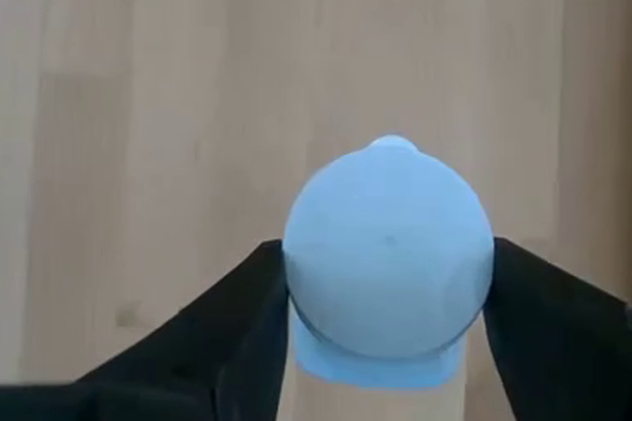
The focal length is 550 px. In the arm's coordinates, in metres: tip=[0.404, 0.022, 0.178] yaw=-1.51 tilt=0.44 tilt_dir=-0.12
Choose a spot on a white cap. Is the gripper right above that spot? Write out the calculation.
White cap: at (390, 234)
Where the gripper would land: (382, 268)
Gap right in the image: about 0.000 m
Gap up in the image: about 0.007 m
Image right, in the arm's axes = (cos(yaw), sin(yaw)) = (cos(-1.51), sin(-1.51)) = (0.061, -0.998)
Image up, in the arm's axes = (-sin(yaw), cos(yaw)) = (0.998, 0.061)
Move = gap right * image right + gap up * image up = 0.000 * (0.061, -0.998) + 0.007 * (0.998, 0.061) = (0.007, 0.000) m
Target = tip + move = (0.404, 0.022) + (0.007, 0.000) = (0.411, 0.022) m
Length of the move = sqrt(0.007^2 + 0.000^2) = 0.007 m
Lined up (within 0.02 m)? 0.007 < 0.02, so yes
